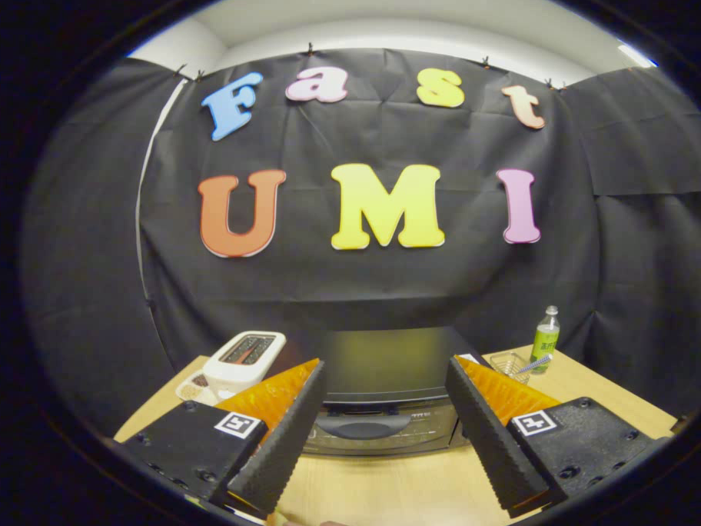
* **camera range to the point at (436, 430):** 0.237m.
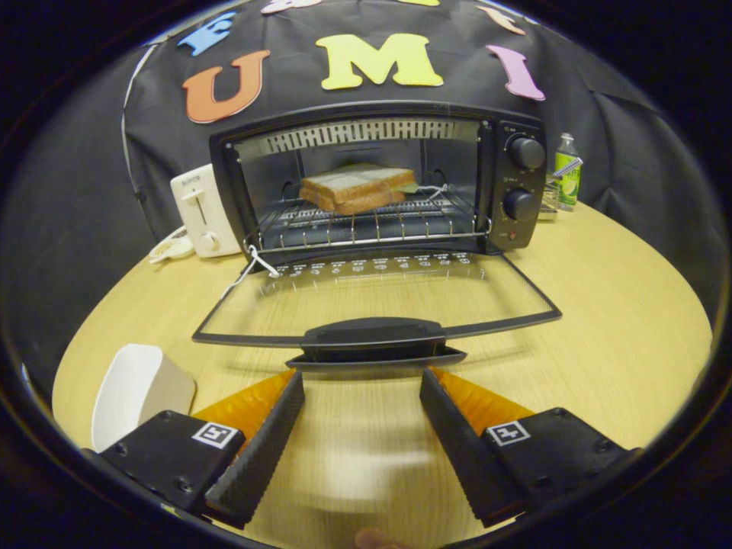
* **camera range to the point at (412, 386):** 0.147m.
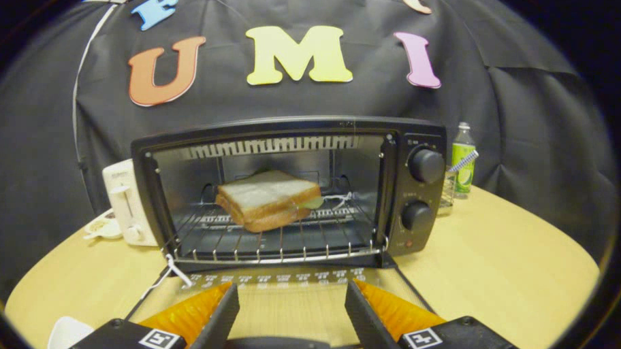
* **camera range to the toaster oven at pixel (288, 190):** 0.242m.
